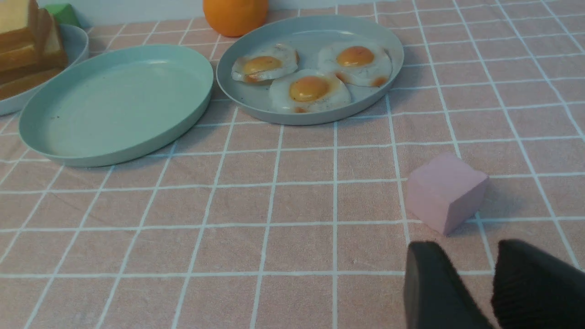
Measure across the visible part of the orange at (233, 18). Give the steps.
Physical span ≈ 7.2 cm
Edges: (205, 18), (265, 18)
Span in the image = 265 - 205 = 60 px
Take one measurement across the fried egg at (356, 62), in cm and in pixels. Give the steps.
Physical span ≈ 7.7 cm
Edges: (318, 59), (391, 65)
Span in the image = sqrt((391 - 318)^2 + (65 - 59)^2) = 73 px
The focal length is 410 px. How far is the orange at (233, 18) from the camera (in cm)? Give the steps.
Distance = focal length * physical span / span in the image = 410 * 7.2 / 60 = 49.2 cm
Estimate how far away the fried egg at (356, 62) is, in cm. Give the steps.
Distance = focal length * physical span / span in the image = 410 * 7.7 / 73 = 43.2 cm
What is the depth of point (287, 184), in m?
0.324
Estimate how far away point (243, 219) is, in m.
0.304
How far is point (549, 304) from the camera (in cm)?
8.3
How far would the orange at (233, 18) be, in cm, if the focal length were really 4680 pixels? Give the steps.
Distance = focal length * physical span / span in the image = 4680 * 7.2 / 60 = 561.6 cm
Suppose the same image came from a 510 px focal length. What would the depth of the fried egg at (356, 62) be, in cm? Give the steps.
Distance = focal length * physical span / span in the image = 510 * 7.7 / 73 = 53.8 cm
